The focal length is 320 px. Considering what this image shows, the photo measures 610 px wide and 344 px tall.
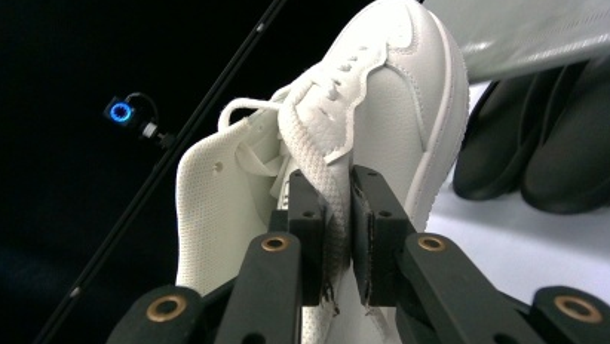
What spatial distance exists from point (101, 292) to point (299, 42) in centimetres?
109.1

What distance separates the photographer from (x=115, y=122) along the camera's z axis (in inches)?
39.71

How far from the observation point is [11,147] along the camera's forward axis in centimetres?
93.6

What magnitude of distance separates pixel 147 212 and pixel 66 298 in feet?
1.162

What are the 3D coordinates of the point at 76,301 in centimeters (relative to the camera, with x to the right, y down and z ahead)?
(-72.8, 41.4, 101.8)

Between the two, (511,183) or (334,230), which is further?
(511,183)

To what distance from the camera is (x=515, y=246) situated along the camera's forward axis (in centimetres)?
33.2

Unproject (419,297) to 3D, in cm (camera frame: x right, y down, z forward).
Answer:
(2.2, 2.4, 6.2)

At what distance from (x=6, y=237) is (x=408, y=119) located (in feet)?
4.088

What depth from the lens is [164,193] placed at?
108.3 centimetres

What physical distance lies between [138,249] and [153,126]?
1.354ft

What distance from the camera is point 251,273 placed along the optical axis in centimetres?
6.2

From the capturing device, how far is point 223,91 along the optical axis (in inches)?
43.85

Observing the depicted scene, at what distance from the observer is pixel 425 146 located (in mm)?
153

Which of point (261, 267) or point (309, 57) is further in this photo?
point (309, 57)

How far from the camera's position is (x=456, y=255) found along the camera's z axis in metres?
0.066

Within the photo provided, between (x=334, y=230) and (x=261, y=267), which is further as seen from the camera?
(x=334, y=230)

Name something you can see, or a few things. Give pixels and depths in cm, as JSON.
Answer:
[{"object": "sneaker", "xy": [377, 92], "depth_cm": 13.8}]
